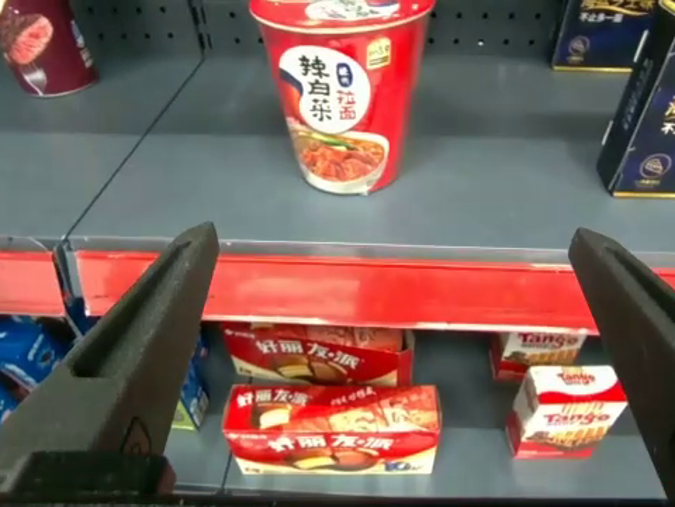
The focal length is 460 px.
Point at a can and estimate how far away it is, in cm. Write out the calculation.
Pixel: (34, 28)
Opposite edges: (3, 55), (76, 24)
Span in pixels = sqrt((76 - 3)**2 + (55 - 24)**2) = 79 px
True span ~ 6.4 cm
Distance = focal length * true span / span in pixels = 460 * 6.4 / 79 = 37.3 cm
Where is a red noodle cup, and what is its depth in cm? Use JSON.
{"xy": [343, 44], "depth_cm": 24.8}
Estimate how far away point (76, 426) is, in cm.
6.5
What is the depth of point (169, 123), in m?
0.38
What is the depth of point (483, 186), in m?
0.32
